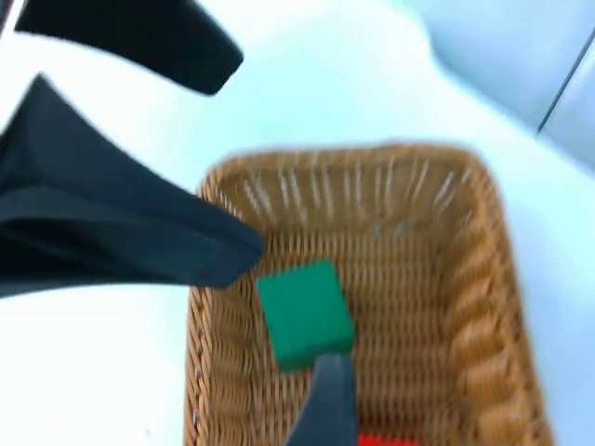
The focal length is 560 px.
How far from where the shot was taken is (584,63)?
0.40 m

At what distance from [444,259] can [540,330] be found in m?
0.08

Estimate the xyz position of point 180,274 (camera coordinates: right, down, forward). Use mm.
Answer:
(-31, 9, 150)

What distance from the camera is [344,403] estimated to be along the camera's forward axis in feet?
0.30

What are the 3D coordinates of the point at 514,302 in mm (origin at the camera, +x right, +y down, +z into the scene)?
(125, 36, 327)

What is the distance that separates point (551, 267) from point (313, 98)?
0.23m

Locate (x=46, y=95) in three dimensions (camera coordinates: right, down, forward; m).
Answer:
(-0.048, -0.027, 0.109)

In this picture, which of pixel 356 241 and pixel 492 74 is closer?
pixel 356 241

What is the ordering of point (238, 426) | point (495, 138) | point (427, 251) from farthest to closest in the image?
point (495, 138)
point (427, 251)
point (238, 426)

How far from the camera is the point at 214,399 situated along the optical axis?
1.064 feet

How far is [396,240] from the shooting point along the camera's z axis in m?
0.41

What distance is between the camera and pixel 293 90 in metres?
0.48

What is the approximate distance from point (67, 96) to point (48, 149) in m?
0.43

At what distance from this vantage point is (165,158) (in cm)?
45.7

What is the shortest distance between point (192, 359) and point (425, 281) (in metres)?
0.17

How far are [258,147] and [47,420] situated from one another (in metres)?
0.25

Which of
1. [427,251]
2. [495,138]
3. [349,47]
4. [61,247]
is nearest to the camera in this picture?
[61,247]

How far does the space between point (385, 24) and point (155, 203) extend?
43.6 centimetres

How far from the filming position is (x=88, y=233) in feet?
0.43

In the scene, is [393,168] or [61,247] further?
[393,168]

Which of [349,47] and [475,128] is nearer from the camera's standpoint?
[475,128]

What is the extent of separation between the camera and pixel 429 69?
48.0cm

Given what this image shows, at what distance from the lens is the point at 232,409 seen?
0.34m
